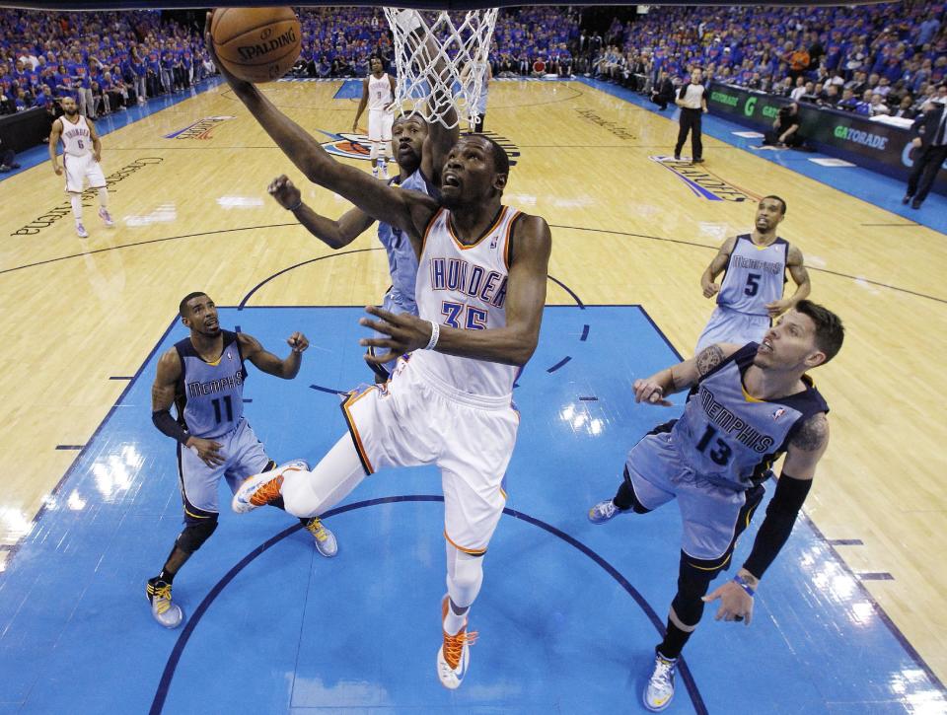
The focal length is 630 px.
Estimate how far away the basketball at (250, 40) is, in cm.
245.5
